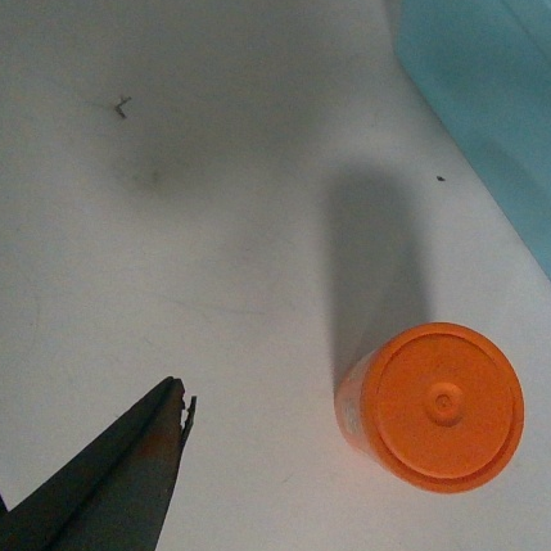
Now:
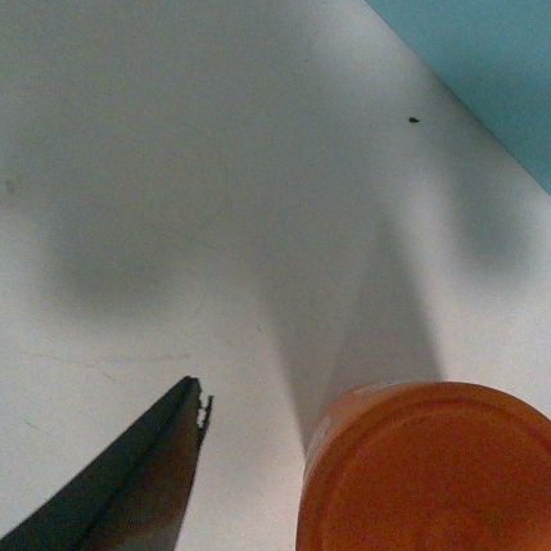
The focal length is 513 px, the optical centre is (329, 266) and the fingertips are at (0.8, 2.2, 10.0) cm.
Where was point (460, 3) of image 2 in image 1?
[485, 111]
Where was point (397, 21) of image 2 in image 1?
[441, 109]
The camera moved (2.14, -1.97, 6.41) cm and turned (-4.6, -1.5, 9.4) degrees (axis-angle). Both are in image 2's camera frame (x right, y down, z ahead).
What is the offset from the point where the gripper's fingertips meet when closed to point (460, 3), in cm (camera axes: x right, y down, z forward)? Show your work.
In image 1: (485, 111)
Lens distortion: small
With the camera's turn undone = (485, 111) rotated by (4.6, 1.5, -9.4) degrees = (473, 38)
Parallax in y = 38 - 3 = 35 px
Pixels from centre = 38 - 266 = -228 px
Depth = (focal length × move down - pixels from centre × move ahead) / parallax = (513 × (-1.97) - (-228) × 6.41) / 35 = (-1010.61 - (-1461.48)) / 35 = 450.87 / 35 = 12.9 cm
Right of the camera = (x - centre x) × depth / focal length = (460 - 329) × 12.9 / 513 = 3.3 cm
Down from the camera = (y - centre y) × depth / focal length = (3 - 266) × 12.9 / 513 = -6.6 cm
From the fingertips = (right, down, depth) - fingertips = (3.3, -6.6, 12.9) - (0.8, 2.2, 10.0) = (2.5, -8.8, 2.9) cm
Would closing now pinch that exact spot? no
